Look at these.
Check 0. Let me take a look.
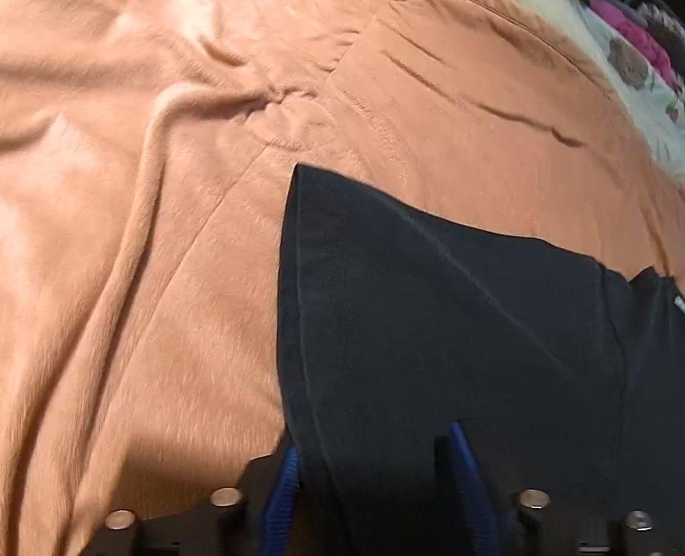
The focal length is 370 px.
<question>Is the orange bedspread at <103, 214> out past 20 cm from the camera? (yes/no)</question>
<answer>no</answer>
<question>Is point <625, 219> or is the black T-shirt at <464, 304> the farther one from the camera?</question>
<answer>point <625, 219></answer>
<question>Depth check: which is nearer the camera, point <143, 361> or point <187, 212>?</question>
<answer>point <143, 361></answer>
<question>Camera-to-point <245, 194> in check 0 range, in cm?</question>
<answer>approximately 15.4 cm</answer>
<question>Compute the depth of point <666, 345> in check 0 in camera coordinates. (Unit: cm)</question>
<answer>approximately 21.7 cm</answer>
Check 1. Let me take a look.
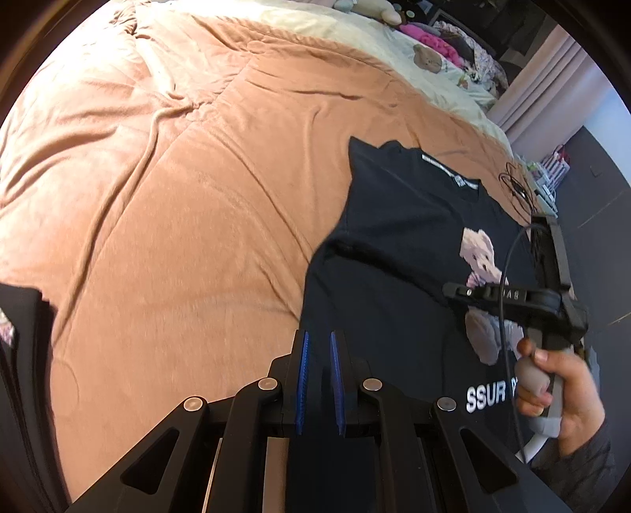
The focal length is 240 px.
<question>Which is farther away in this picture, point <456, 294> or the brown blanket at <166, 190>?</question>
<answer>point <456, 294></answer>
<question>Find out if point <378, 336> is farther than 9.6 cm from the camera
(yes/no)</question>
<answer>yes</answer>
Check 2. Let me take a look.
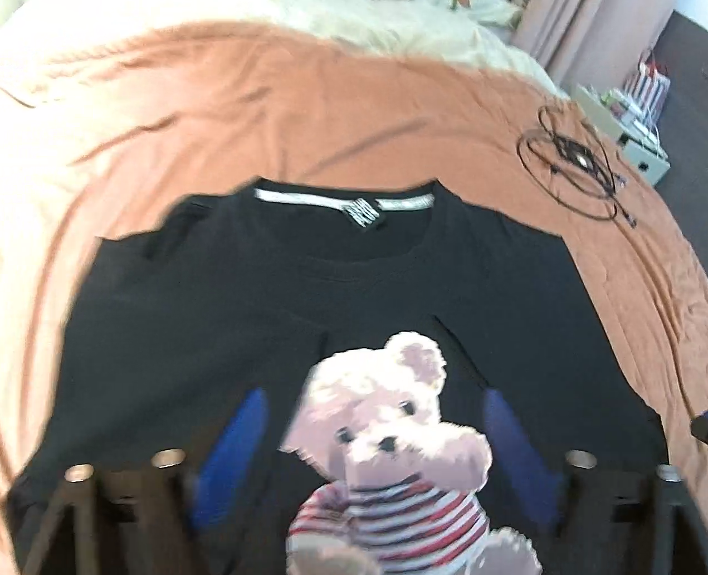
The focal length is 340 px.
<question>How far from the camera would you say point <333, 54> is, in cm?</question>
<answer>approximately 47.5 cm</answer>
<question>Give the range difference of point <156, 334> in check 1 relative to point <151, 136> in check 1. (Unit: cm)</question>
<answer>approximately -7.2 cm</answer>
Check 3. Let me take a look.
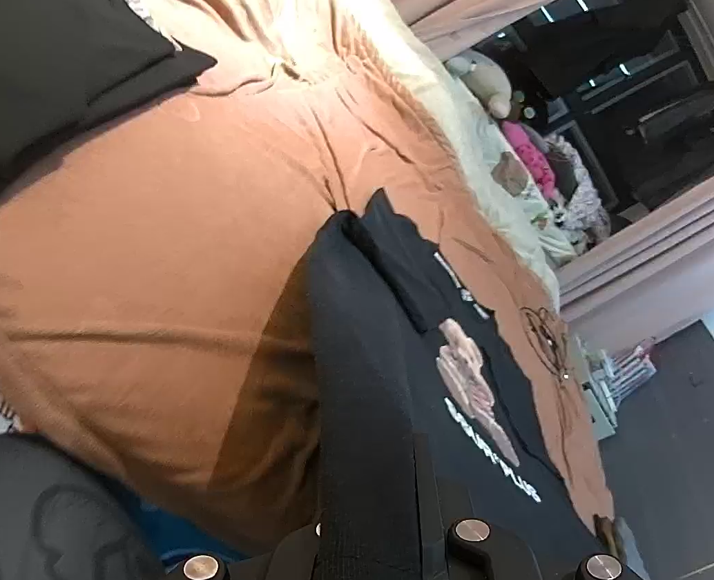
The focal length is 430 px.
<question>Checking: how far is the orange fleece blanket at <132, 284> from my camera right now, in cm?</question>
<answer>approximately 24.4 cm</answer>
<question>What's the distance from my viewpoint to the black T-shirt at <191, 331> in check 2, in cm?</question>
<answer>approximately 21.8 cm</answer>
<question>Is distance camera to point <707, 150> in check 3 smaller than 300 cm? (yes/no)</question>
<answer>yes</answer>
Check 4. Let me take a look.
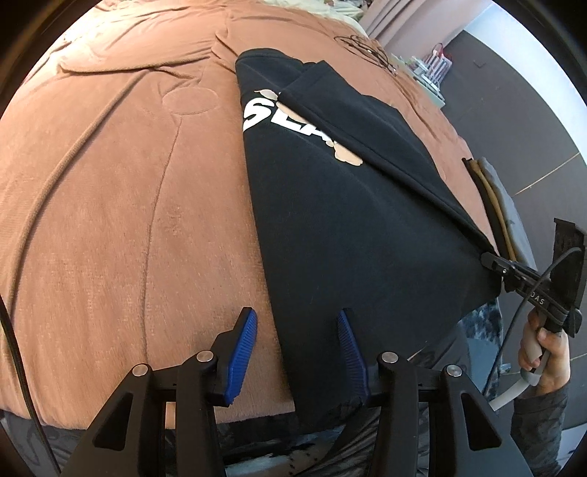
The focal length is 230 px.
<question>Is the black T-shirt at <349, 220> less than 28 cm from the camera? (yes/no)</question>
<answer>yes</answer>
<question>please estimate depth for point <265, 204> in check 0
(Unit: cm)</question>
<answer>approximately 15.5 cm</answer>
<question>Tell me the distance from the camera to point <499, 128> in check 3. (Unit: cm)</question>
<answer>approximately 179.9 cm</answer>
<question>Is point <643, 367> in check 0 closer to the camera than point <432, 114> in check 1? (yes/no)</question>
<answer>yes</answer>
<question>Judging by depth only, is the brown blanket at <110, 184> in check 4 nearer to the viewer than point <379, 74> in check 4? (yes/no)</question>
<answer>yes</answer>
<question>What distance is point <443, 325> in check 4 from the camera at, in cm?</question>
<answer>approximately 16.7 cm</answer>
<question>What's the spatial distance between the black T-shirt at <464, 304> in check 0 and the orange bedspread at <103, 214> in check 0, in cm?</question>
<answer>approximately 15.4 cm</answer>
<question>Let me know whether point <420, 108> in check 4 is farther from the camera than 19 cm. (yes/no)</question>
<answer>yes</answer>
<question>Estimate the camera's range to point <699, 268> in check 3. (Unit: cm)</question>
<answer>approximately 160.6 cm</answer>
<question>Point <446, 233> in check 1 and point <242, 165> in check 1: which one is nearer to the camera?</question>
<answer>point <242, 165> in check 1</answer>
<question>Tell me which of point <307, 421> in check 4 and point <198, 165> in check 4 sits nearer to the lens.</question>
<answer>point <307, 421> in check 4</answer>
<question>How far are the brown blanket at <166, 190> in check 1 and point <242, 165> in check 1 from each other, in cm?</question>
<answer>approximately 9.1 cm</answer>
